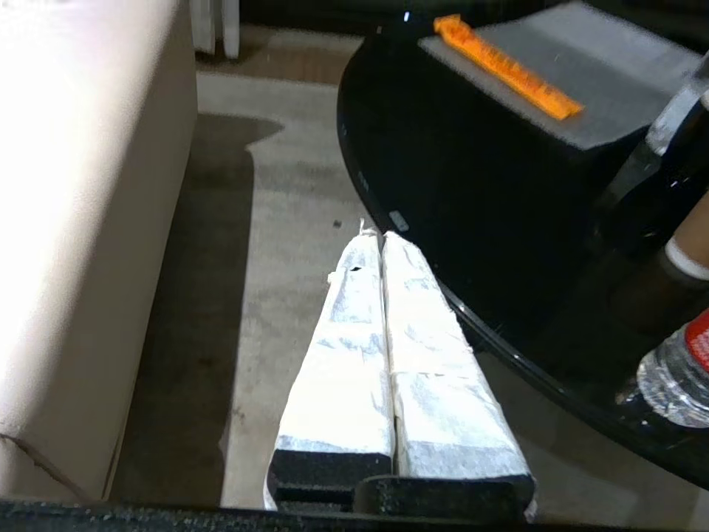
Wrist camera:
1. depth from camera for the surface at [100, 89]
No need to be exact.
around 0.53 metres
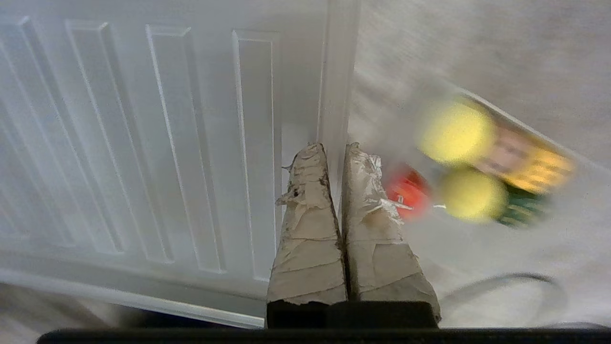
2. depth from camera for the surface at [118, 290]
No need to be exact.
around 0.41 metres
